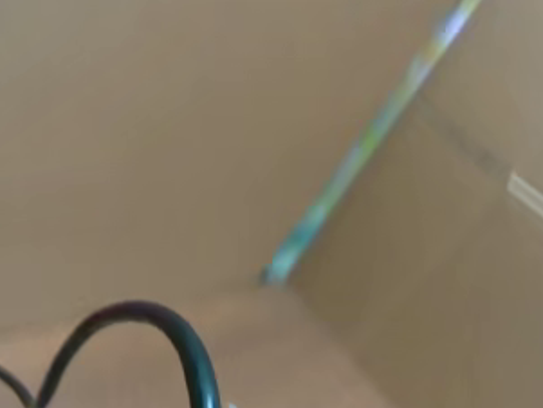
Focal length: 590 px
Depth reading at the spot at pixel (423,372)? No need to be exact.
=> Somewhere near 1.05 m.
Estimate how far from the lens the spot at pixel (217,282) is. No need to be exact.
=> About 1.08 m from the camera.
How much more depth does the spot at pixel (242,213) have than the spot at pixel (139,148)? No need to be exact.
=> About 0.27 m further away.
